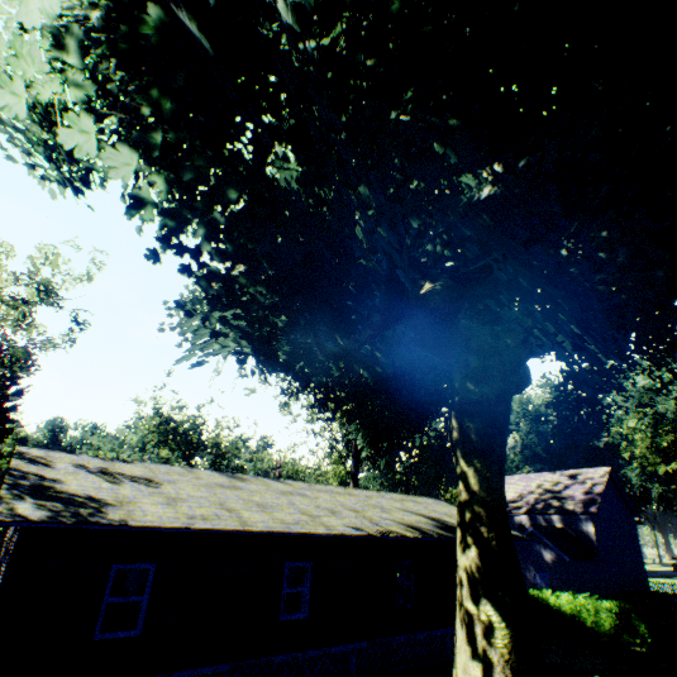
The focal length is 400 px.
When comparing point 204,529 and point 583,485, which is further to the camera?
point 583,485

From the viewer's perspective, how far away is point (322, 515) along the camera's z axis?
14.7 meters

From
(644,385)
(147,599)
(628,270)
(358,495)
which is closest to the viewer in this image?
(628,270)

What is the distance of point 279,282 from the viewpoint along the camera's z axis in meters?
7.34

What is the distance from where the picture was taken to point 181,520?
10.8 meters

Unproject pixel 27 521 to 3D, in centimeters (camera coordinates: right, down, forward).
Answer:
(-651, 385, 877)

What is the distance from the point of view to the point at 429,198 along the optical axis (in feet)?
37.3

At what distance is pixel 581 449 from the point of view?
74.7 meters

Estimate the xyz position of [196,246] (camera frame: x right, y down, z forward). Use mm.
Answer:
(-2703, -1771, 7992)

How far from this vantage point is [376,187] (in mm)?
3910

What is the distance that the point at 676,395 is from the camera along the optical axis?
195ft

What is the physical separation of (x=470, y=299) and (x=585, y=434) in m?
75.6

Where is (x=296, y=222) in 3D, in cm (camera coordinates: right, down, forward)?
(-59, -168, 595)

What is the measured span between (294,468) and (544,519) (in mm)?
52272

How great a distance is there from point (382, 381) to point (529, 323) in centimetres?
622

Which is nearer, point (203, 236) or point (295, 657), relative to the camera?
point (203, 236)

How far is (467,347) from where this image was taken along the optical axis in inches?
478

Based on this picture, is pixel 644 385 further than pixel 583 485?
Yes

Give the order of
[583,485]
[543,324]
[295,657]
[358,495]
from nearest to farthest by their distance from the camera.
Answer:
1. [543,324]
2. [295,657]
3. [358,495]
4. [583,485]

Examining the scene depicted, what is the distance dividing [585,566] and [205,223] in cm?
3763

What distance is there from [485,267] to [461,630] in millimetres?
8581

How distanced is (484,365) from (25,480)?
1293 centimetres

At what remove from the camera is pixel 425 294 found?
876cm
